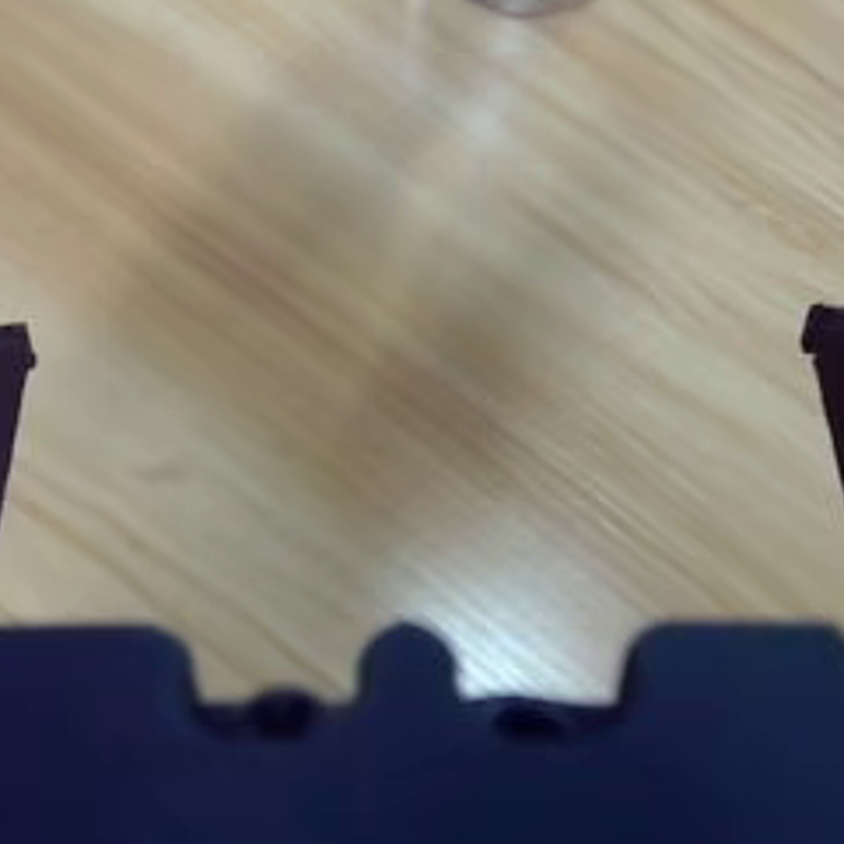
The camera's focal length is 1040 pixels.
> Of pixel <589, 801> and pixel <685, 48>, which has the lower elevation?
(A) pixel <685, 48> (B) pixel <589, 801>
A
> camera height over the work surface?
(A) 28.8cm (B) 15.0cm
A
